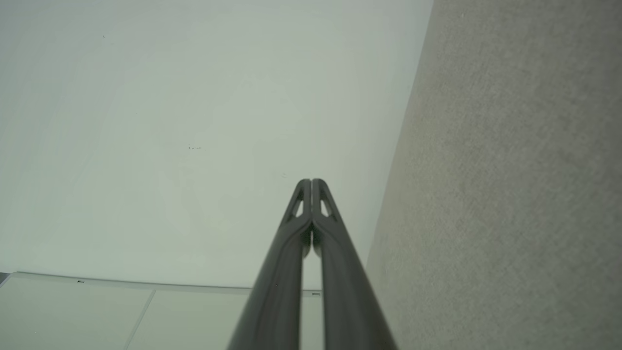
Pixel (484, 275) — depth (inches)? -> 7.0
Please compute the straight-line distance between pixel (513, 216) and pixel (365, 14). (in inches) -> 18.5
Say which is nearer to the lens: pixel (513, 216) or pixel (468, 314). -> pixel (513, 216)
